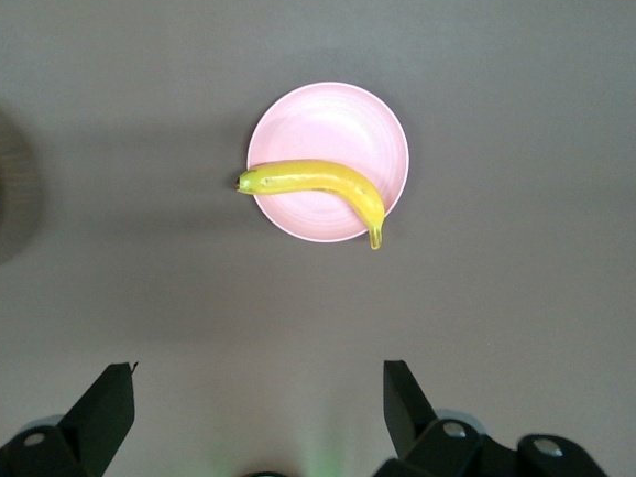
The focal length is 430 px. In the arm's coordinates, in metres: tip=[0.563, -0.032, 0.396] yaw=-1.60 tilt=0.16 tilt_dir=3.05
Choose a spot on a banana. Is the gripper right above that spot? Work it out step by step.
Banana: pixel (297, 174)
Going straight down, the gripper lands at: (277, 182)
Error right in the picture ~ 0.025 m
Error up in the picture ~ 0.009 m
Picture right, in the arm's axes = (cos(yaw), sin(yaw)) = (cos(-1.60), sin(-1.60)) = (-0.029, -1.000)
Picture up, in the arm's axes = (-sin(yaw), cos(yaw)) = (1.000, -0.029)
Move = error right * picture right + error up * picture up = 0.025 * (-0.029, -1.000) + 0.009 * (1.000, -0.029) = (0.008, -0.025) m
New position = tip + move = (0.563, -0.032) + (0.008, -0.025) = (0.571, -0.057) m
Distance to move = sqrt(0.008**2 + (-0.025)**2) = 0.026 m
Lined up (within 0.02 m)? 0.026 >= 0.02, so no
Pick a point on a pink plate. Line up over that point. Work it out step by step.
Pink plate: pixel (333, 121)
Going straight down, the gripper lands at: (277, 182)
Error right in the picture ~ 0.070 m
Error up in the picture ~ 0.067 m
Picture right, in the arm's axes = (cos(yaw), sin(yaw)) = (cos(-1.60), sin(-1.60)) = (-0.029, -1.000)
Picture up, in the arm's axes = (-sin(yaw), cos(yaw)) = (1.000, -0.029)
Move = error right * picture right + error up * picture up = 0.070 * (-0.029, -1.000) + 0.067 * (1.000, -0.029) = (0.065, -0.072) m
New position = tip + move = (0.563, -0.032) + (0.065, -0.072) = (0.628, -0.104) m
Distance to move = sqrt(0.065**2 + (-0.072)**2) = 0.097 m
Lined up to begin with (within 0.02 m)? 0.097 >= 0.02, so no
